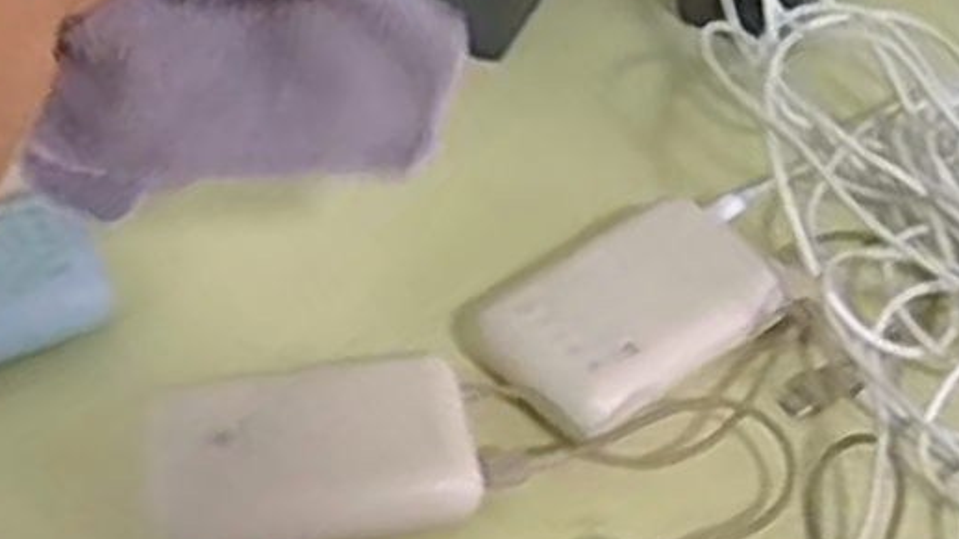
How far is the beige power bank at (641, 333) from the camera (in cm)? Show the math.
Endpoints: (508, 385), (739, 233)
True span ~ 9.7 cm
Apparent span = sqrt((739 - 508)**2 + (385 - 233)**2) = 277 px
Focal length ~ 1410 px
Depth = focal length * true span / apparent span = 1410 * 9.7 / 277 = 49.4 cm
